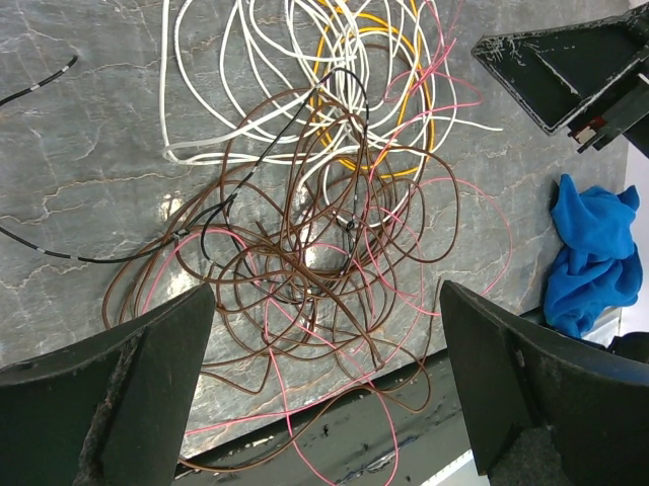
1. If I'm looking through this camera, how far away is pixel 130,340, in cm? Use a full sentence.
Pixel 130,340 appears at a camera distance of 9.1 centimetres.
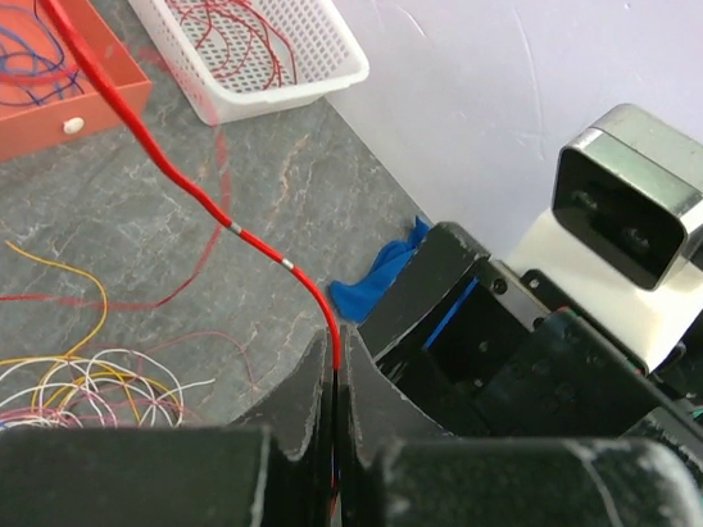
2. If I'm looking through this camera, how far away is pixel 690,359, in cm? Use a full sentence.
Pixel 690,359 appears at a camera distance of 19.4 centimetres.
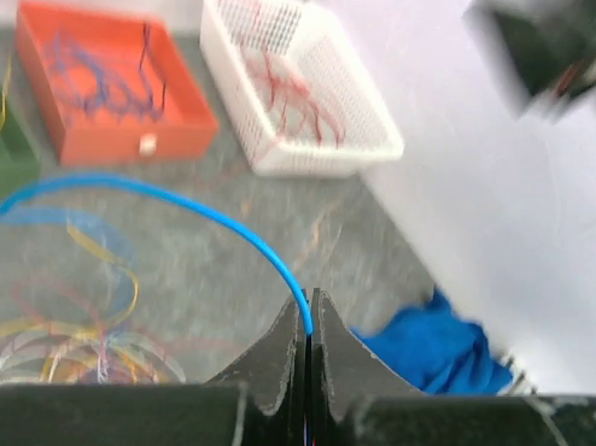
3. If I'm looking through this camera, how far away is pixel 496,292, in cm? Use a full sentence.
Pixel 496,292 appears at a camera distance of 75.4 centimetres.
